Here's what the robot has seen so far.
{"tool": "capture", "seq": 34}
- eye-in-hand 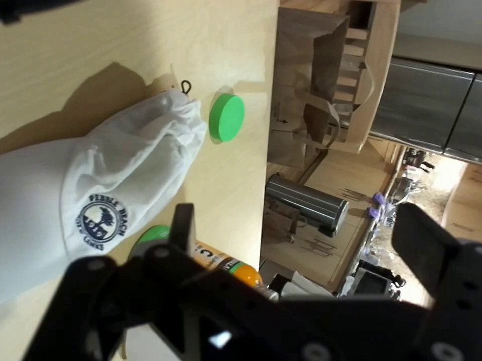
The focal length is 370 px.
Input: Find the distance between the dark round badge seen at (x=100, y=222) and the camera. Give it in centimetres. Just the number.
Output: 31.2
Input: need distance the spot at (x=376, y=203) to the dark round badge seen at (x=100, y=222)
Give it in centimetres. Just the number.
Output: 343.4
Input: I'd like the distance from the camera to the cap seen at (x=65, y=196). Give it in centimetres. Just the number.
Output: 27.9
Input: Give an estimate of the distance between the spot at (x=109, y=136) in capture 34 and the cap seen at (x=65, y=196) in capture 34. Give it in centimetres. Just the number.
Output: 6.8
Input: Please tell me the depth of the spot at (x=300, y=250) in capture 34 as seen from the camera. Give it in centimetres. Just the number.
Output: 300.3
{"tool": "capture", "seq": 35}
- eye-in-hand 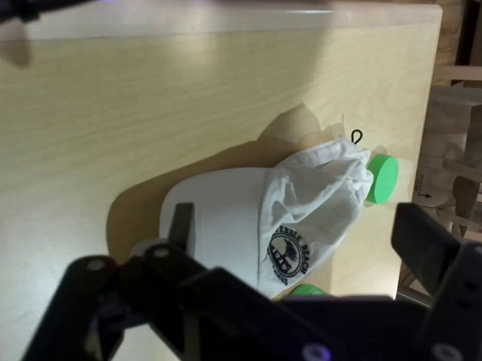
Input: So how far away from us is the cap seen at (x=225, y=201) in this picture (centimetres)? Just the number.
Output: 26.8
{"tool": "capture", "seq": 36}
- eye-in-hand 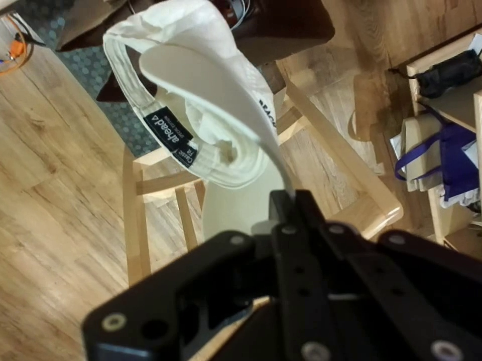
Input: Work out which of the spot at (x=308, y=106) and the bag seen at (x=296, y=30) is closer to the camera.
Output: bag seen at (x=296, y=30)
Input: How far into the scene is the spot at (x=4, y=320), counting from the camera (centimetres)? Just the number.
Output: 164.5
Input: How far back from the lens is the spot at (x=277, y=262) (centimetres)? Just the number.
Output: 10.4
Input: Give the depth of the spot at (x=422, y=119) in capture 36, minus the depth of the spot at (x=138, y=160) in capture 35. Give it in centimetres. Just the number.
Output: 110.4
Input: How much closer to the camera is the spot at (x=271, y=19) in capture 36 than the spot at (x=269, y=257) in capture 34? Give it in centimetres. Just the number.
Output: 233.2
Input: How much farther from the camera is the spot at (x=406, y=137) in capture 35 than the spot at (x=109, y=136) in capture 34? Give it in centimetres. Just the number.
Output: 25.1
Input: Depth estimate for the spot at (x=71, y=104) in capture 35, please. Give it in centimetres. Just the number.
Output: 20.1
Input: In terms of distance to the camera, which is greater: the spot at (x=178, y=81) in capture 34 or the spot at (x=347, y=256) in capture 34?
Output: spot at (x=347, y=256) in capture 34
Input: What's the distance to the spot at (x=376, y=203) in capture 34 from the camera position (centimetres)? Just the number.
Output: 345.7
